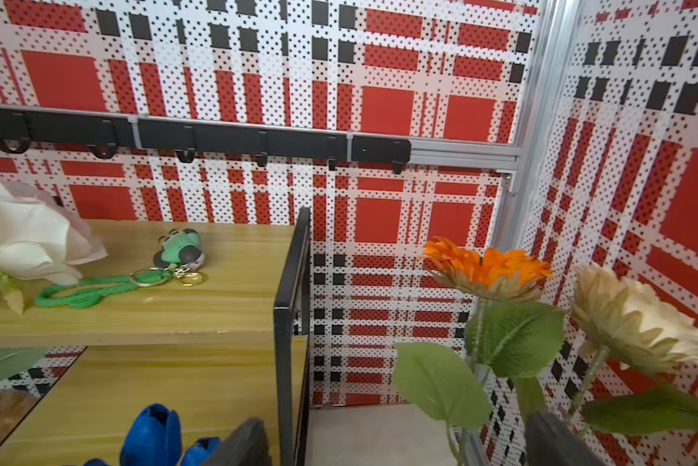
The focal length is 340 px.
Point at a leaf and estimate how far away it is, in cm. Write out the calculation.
Pixel: (434, 380)
Edge pixels: (397, 350), (487, 418)
Span in the image = √((487 − 397)² + (418 − 350)²) = 113 px
Real span ≈ 8.3 cm
Depth = focal length × real span / span in the image = 340 × 8.3 / 113 = 25.0 cm
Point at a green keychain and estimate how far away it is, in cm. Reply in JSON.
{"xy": [178, 258], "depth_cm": 33.5}
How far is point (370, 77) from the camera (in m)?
0.435
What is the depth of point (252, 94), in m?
0.422
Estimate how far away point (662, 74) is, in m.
0.311
